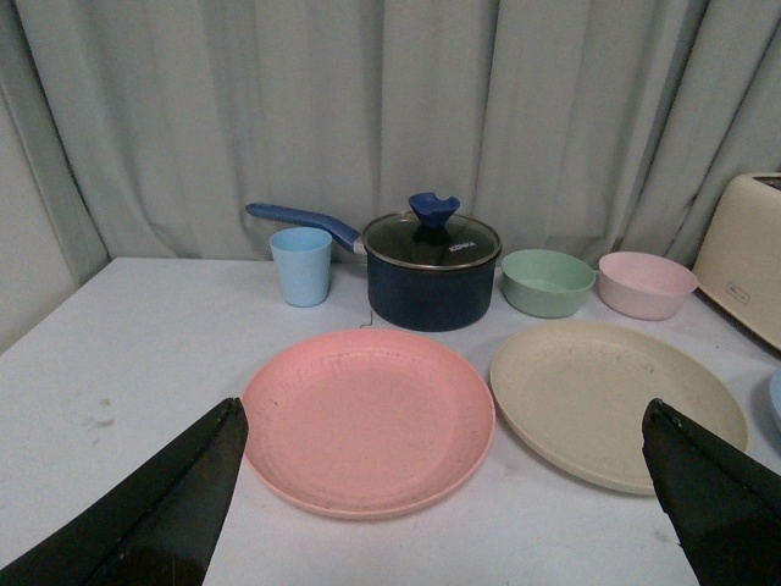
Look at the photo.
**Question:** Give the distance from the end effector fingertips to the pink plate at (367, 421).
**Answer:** 14.3 in

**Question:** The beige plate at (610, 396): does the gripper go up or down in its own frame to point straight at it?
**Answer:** down

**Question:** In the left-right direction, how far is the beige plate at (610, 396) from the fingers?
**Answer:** 8.3 in to the right

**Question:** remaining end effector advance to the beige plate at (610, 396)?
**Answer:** 11.4 in

